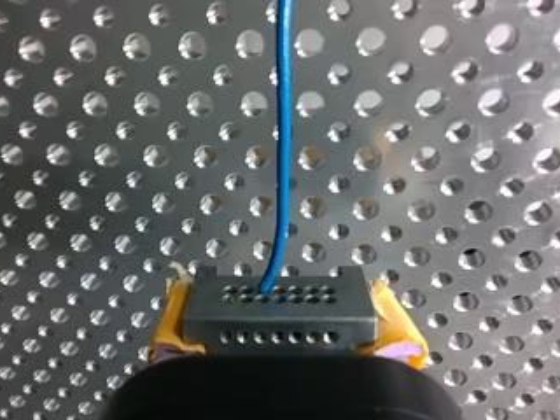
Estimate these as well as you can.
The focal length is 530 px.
How far is the spot at pixel [41, 303] from me, looking through this camera? Measure in centimeters.
Answer: Roughly 24.5 centimetres.
How far is the spot at pixel [527, 32] from me, looking through this camera? Measure in centimeters.
Answer: Roughly 16.7 centimetres.
How far is the spot at pixel [524, 216] from me, looking through this camera? Measure in centimeters.
Answer: Roughly 19.3 centimetres.
How far is the spot at pixel [30, 177] from me, looking through this camera? Measure in centimeters.
Answer: Roughly 21.5 centimetres.
